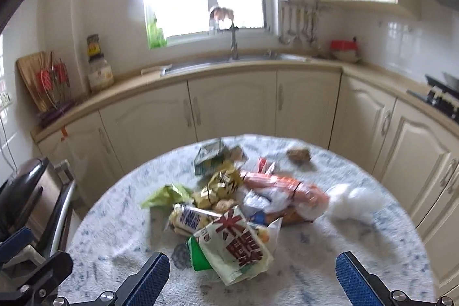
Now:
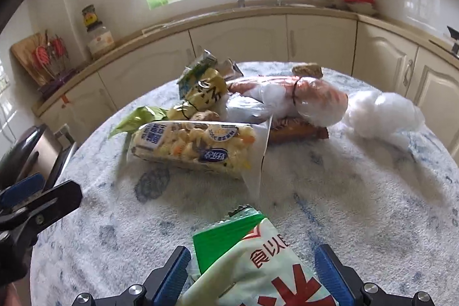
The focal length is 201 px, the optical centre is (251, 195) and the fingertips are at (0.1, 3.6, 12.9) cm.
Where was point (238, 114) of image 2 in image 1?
[254, 211]
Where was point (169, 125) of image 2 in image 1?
[204, 216]
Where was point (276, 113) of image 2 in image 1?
[280, 209]
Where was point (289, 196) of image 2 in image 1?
[286, 266]
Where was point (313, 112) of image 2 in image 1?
[306, 211]
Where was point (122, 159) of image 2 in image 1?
[152, 228]
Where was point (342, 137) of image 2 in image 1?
[323, 219]
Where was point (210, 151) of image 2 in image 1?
[238, 245]
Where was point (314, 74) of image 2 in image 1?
[303, 159]
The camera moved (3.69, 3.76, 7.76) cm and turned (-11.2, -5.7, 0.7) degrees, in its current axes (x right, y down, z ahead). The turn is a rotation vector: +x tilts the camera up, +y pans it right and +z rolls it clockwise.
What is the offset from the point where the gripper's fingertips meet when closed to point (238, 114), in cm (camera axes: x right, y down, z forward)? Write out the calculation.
In image 1: (254, 211)
Lens distortion: too large to triangulate
Depth by eye ≈ 15.5 cm
Right of the camera ≈ -1.0 cm
Down from the camera ≈ -6.6 cm
Offset = (right, down, depth) - fingertips = (-1.0, -6.6, 15.5) - (0.1, 3.6, 12.9) = (-1.1, -10.2, 2.6) cm
Between the fingers? no
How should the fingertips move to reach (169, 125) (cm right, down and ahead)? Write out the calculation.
In image 1: (204, 216)
Lens distortion: too large to triangulate
Depth by eye ≈ 15.2 cm
Right of the camera ≈ -6.8 cm
Down from the camera ≈ -5.8 cm
Offset = (right, down, depth) - fingertips = (-6.8, -5.8, 15.2) - (0.1, 3.6, 12.9) = (-6.9, -9.4, 2.3) cm
Between the fingers? no
